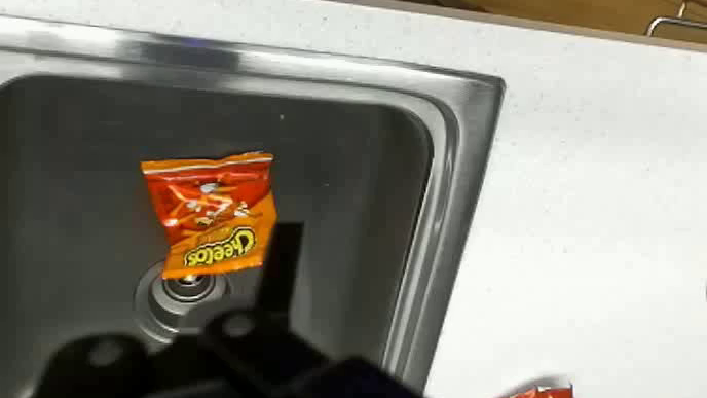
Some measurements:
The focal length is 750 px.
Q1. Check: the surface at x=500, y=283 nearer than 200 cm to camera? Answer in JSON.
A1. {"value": true}

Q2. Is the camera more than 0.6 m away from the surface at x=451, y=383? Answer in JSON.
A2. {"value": true}

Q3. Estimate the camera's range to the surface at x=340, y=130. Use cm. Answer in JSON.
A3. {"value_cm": 75}

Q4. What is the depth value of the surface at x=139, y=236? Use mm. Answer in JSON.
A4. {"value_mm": 758}

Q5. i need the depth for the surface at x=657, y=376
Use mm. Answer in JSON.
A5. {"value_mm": 845}

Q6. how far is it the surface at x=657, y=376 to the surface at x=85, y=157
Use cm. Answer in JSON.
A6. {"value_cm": 65}

